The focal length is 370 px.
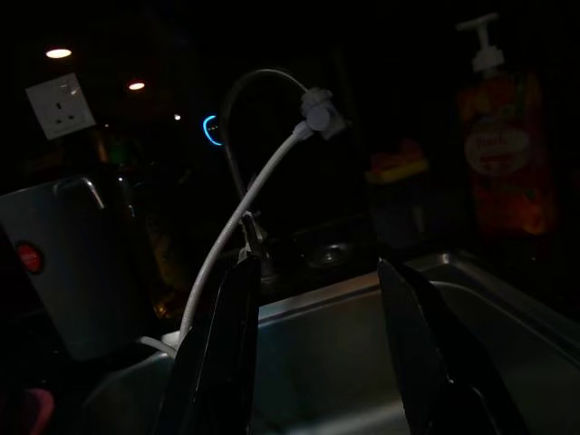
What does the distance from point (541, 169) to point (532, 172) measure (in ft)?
0.037

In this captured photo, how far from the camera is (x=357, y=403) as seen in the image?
18.92 inches

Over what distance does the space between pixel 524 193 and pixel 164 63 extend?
0.518m

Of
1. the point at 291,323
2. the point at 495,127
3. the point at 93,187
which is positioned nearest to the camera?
the point at 93,187

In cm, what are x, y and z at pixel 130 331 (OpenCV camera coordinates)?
(-21.3, 16.2, 48.2)

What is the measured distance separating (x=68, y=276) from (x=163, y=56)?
33.7 centimetres

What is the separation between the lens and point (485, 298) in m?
0.399

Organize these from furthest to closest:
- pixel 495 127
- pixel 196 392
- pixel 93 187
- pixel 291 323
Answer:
pixel 291 323 > pixel 495 127 > pixel 93 187 > pixel 196 392

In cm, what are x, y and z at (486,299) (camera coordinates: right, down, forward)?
(21.8, 9.8, 39.7)

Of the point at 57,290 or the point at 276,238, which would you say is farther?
the point at 276,238

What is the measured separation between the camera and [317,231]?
594mm

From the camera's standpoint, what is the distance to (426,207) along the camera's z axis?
50.8cm

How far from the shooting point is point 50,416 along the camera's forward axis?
0.351 metres

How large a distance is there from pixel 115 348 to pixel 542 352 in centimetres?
48.1

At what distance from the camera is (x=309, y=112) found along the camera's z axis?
0.402 meters

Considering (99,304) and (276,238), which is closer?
(99,304)

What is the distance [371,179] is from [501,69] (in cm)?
20.7

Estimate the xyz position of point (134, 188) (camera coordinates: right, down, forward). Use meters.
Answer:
(-0.217, -0.030, 0.504)

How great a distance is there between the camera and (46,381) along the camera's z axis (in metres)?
0.447

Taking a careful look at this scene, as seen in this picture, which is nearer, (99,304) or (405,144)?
(99,304)

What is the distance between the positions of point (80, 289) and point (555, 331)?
1.667 feet

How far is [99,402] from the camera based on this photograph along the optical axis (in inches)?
17.19

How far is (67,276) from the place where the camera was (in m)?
0.440
